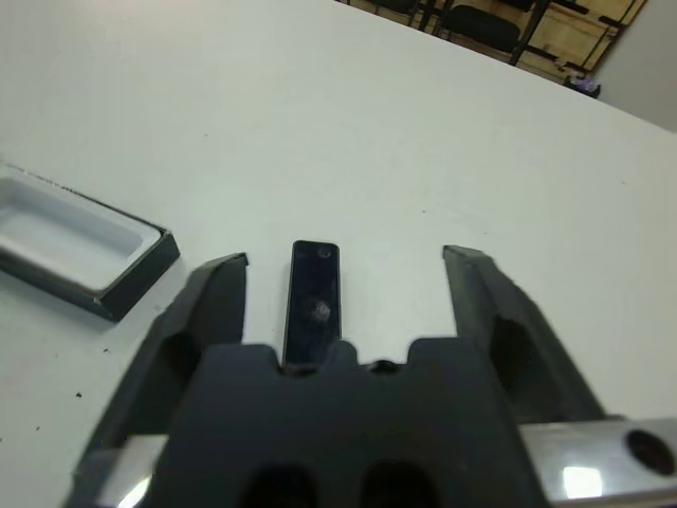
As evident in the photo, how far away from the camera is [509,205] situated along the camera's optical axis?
0.28 m

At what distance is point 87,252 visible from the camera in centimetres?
16.4

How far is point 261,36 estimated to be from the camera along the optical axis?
38.8cm

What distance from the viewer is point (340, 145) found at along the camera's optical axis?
280 mm

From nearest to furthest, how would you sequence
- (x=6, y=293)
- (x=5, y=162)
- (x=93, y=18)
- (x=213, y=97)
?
(x=6, y=293)
(x=5, y=162)
(x=213, y=97)
(x=93, y=18)

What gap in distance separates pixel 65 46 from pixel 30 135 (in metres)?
0.16

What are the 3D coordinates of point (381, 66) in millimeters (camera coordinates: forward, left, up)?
(402, -40, 263)

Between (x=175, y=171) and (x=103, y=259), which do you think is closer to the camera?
(x=103, y=259)

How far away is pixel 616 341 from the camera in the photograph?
20.7 cm

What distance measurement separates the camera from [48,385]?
128mm

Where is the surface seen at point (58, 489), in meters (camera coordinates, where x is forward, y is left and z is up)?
(0.109, 0.106, -0.080)

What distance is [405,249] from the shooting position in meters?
0.22

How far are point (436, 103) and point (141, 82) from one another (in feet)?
1.00

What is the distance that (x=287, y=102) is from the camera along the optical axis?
12.01 inches

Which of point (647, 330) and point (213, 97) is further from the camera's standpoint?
point (213, 97)

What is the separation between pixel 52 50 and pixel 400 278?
0.39m

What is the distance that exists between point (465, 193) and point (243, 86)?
0.24m

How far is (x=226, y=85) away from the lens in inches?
11.92

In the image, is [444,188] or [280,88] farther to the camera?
[280,88]

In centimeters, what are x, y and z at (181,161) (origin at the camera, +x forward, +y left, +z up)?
(22.4, 12.1, 7.9)

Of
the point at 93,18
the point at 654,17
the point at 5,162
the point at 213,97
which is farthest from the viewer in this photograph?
the point at 654,17

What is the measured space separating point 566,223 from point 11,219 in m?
0.39

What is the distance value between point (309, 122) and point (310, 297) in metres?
0.20
